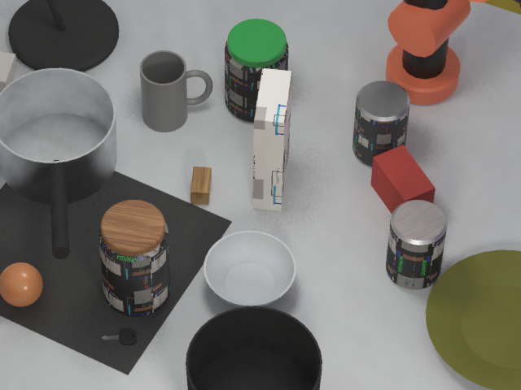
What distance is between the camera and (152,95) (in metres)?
2.72

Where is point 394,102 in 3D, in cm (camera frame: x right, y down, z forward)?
(18.3, -12.6, 267.8)

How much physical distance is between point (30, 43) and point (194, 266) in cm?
46.0

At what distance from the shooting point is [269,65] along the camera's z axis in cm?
270.2

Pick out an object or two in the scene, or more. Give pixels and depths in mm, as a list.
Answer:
- pot (57, 141): 2763 mm
- key (124, 337): 2562 mm

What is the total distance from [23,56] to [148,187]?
0.30 m

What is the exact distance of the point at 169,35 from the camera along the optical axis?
114.04 inches

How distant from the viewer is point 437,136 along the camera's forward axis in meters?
2.78

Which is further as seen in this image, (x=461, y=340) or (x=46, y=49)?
(x=46, y=49)

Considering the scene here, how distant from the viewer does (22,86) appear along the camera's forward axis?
2.73 meters

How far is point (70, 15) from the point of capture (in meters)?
2.89

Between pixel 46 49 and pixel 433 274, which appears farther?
pixel 46 49

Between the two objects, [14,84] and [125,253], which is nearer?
[125,253]

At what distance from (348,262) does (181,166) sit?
28.3 centimetres

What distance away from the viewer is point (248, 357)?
2547 mm

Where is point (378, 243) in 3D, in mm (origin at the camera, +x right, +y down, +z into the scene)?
(161, 66, 2668)

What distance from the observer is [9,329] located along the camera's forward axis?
2.57 meters

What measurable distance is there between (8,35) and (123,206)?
0.48 meters
